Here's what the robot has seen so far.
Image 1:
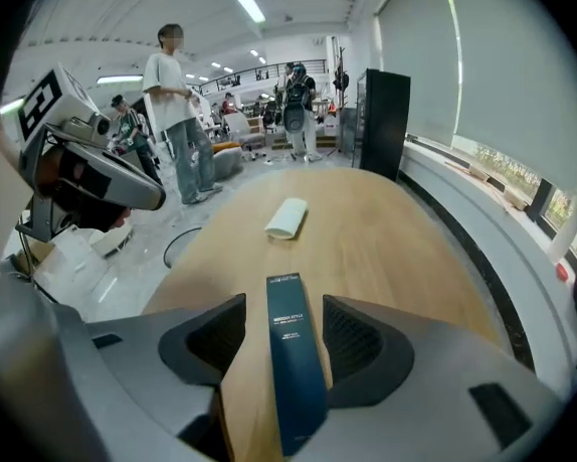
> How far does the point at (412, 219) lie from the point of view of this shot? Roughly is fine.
27 centimetres
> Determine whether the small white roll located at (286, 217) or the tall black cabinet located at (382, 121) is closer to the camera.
The small white roll
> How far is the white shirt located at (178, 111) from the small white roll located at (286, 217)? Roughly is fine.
145 centimetres
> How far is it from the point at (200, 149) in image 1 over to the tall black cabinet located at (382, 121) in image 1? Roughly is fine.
171 centimetres
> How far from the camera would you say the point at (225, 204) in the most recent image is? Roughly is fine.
38 centimetres
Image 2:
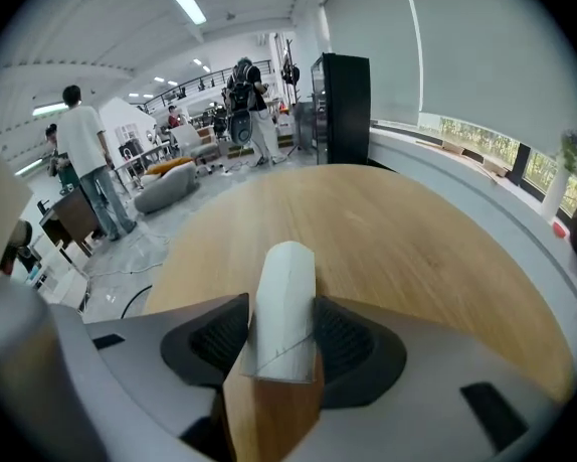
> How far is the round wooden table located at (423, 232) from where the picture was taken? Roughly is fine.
16 centimetres
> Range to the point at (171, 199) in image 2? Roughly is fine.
145 centimetres
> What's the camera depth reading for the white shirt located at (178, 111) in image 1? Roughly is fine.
87 centimetres
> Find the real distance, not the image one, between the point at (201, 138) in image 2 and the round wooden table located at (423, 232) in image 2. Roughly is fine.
301 centimetres
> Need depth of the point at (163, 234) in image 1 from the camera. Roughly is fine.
105 centimetres
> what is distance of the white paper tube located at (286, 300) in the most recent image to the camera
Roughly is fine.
10 centimetres
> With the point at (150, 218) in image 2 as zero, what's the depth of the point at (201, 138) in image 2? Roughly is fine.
81 centimetres
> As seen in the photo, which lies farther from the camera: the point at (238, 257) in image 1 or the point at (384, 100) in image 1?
The point at (384, 100) in image 1
